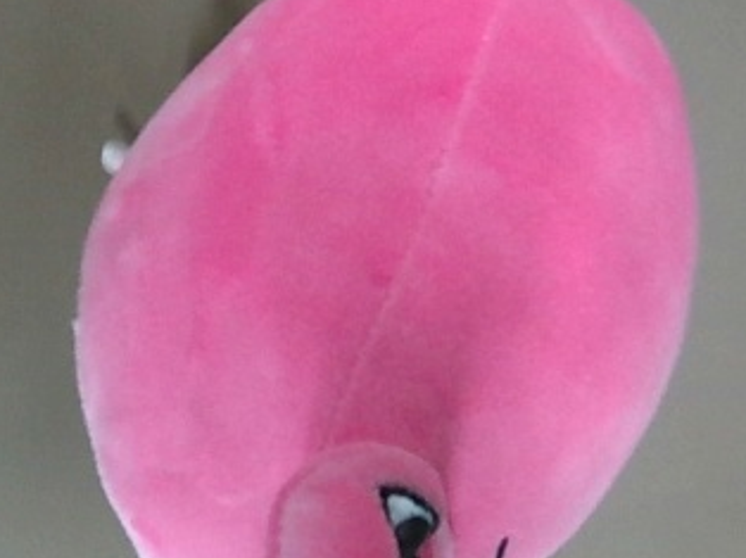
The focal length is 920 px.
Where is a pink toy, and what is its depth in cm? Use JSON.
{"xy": [390, 250], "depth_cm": 17.5}
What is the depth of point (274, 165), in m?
0.182
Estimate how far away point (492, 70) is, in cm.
18.5
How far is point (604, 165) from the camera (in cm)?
18.9
